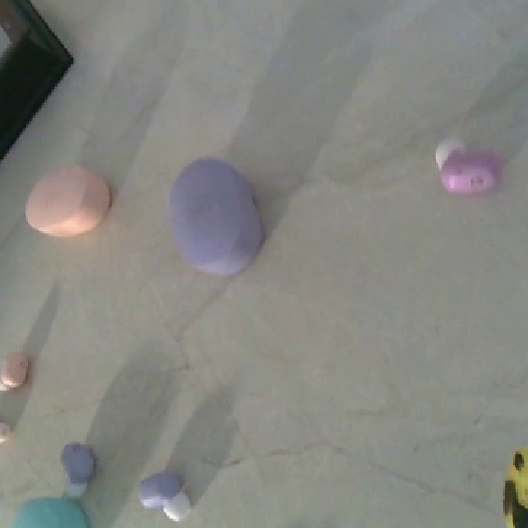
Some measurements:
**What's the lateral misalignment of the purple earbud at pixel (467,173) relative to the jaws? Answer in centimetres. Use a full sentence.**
Compared with the fingertips, the purple earbud at pixel (467,173) sits off to the side by 9.6 centimetres right.

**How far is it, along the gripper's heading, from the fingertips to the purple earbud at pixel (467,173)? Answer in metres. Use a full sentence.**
Depth-wise, along the approach, the purple earbud at pixel (467,173) lies in front of the fingers by 0.143 metres.

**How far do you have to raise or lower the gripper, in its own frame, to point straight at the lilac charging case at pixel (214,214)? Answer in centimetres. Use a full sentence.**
The up/down offset of the lilac charging case at pixel (214,214) from the tool axis, in the gripper's frame, is 2.7 centimetres down.

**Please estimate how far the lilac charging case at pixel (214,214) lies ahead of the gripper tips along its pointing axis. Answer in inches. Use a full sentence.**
Depth-wise, along the approach, the lilac charging case at pixel (214,214) lies in front of the fingers by 7.4 inches.

